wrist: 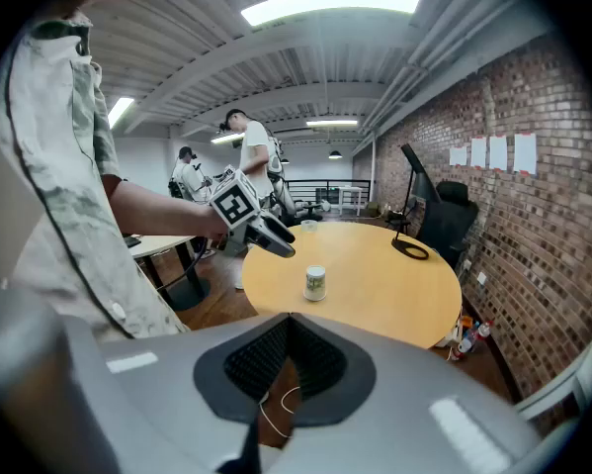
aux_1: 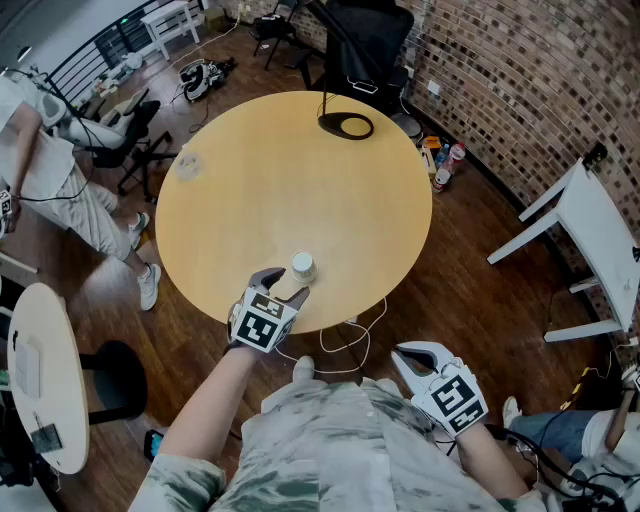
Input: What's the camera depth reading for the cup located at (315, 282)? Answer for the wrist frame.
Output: 15.6in, roughly.
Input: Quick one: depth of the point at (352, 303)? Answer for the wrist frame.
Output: The depth is 15.6in.
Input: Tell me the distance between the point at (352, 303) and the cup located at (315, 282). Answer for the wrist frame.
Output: Best guess: 5.0in.
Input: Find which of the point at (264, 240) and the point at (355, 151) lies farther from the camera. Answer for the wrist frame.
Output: The point at (355, 151), I'd say.
